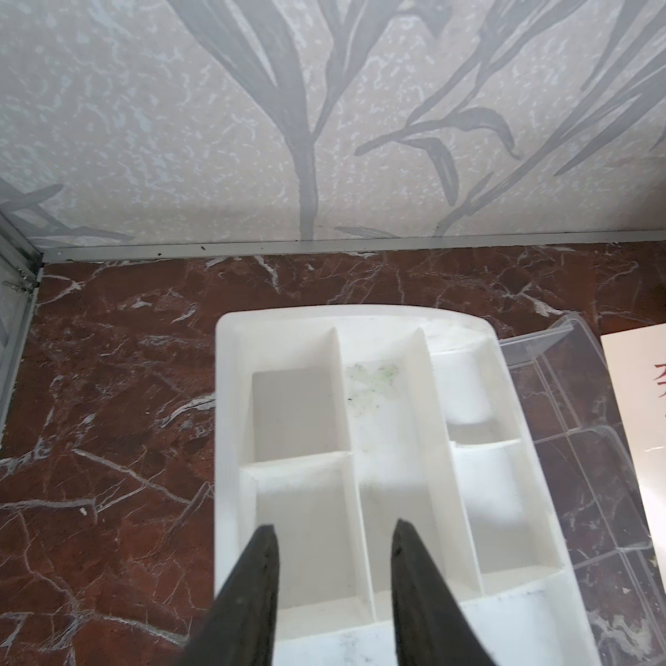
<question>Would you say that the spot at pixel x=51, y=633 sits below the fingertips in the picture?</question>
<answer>Yes.</answer>
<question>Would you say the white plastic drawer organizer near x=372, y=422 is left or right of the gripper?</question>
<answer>Looks like right.</answer>
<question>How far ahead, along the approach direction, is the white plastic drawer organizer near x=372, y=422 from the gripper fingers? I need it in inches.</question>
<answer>Roughly 4.7 in ahead of the tips.</answer>
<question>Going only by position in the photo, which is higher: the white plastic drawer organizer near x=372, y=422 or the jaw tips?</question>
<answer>In the photo, the white plastic drawer organizer near x=372, y=422 appears higher than the jaw tips.</answer>
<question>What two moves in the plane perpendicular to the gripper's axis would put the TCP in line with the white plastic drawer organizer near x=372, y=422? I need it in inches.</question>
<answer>Move the gripper 0.9 in to the right and 2.5 in down.</answer>
